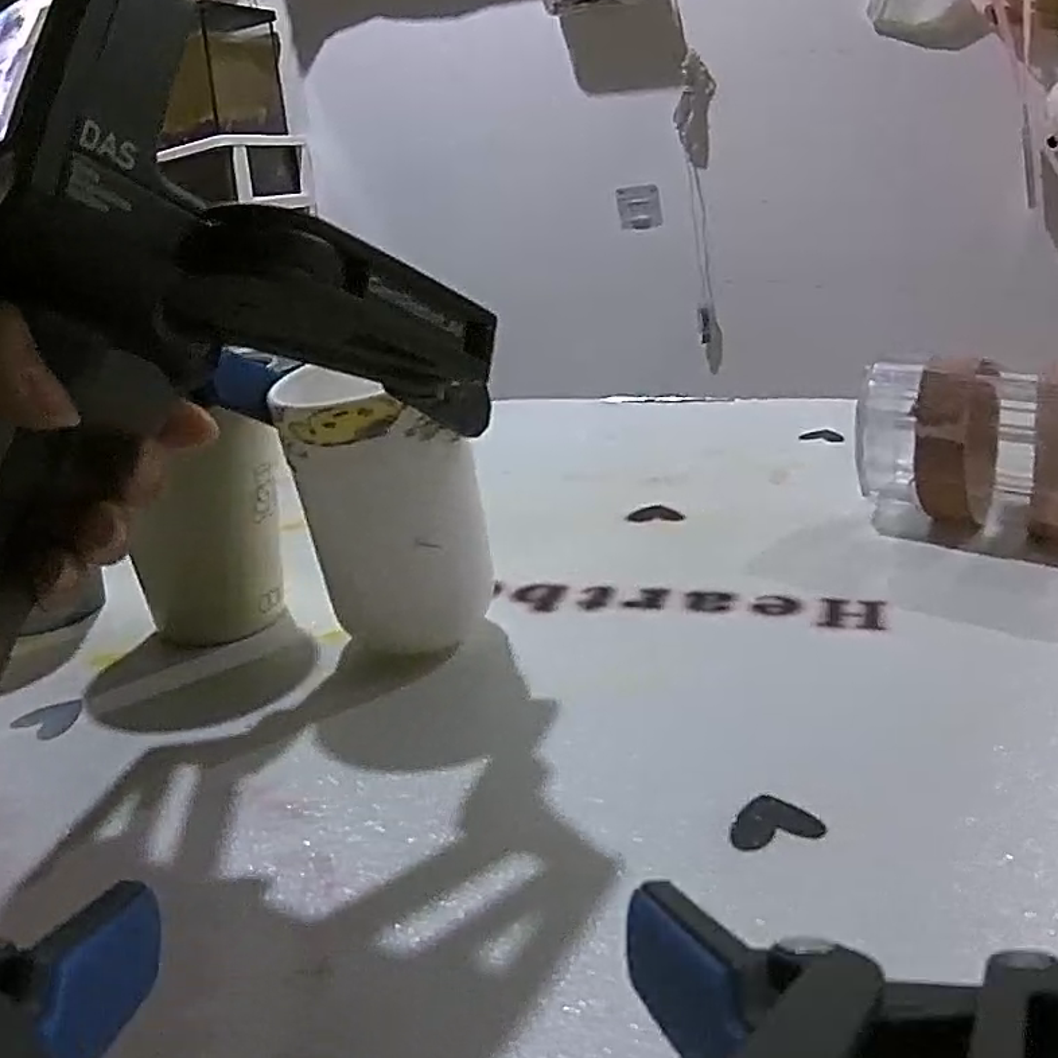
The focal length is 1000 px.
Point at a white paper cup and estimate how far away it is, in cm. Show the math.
Position in the image: (391, 497)
Edge pixels: (310, 529), (477, 478)
Span in pixels = sqrt((477 - 310)^2 + (529 - 478)^2) = 175 px
True span ≈ 6.1 cm
Depth = focal length * true span / span in pixels = 1000 * 6.1 / 175 = 34.9 cm
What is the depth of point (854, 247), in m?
1.07
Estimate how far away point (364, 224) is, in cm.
133.7
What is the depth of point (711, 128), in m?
1.08
